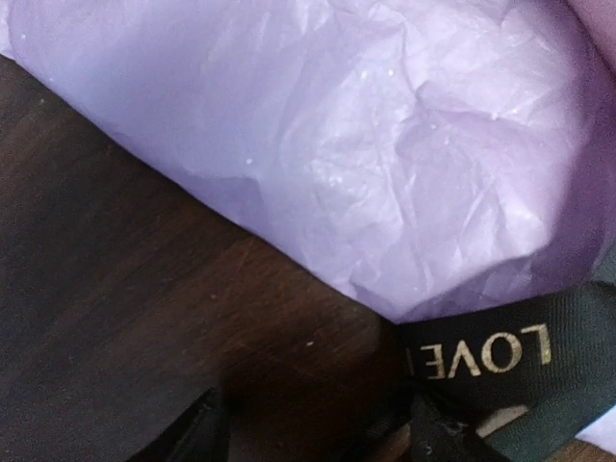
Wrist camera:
Question: Need to know the nearer one: the lettered ribbon at (x=501, y=357) or point (x=67, y=386).
Answer: lettered ribbon at (x=501, y=357)

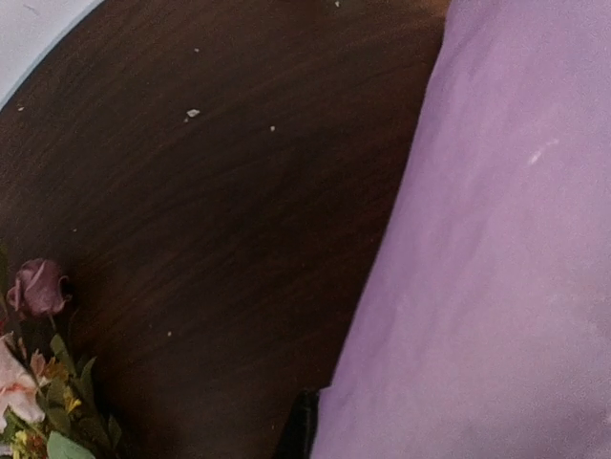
Question: Need to know the nearer one: point (x=77, y=208) or point (x=306, y=410).
Answer: point (x=306, y=410)

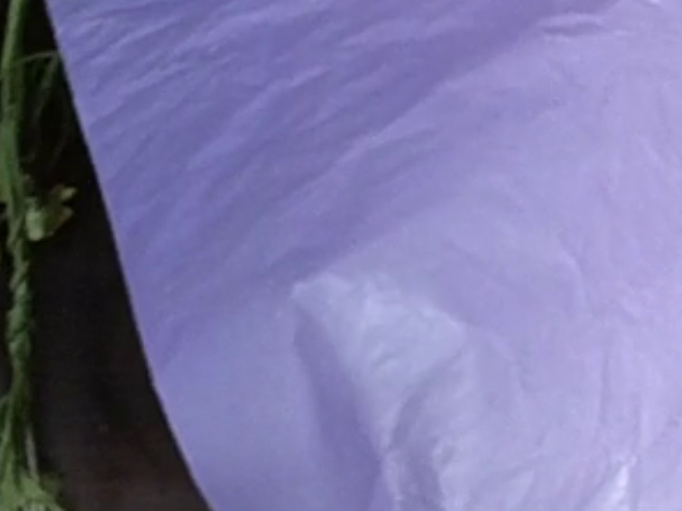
Question: Need to know the nearer one: point (x=33, y=70) or point (x=153, y=135).
Answer: point (x=153, y=135)

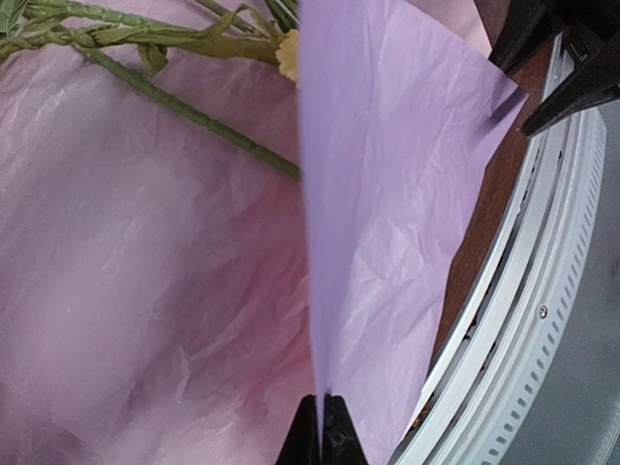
Question: Need to know the nearer one: point (x=109, y=430) or point (x=501, y=313).
Answer: point (x=109, y=430)

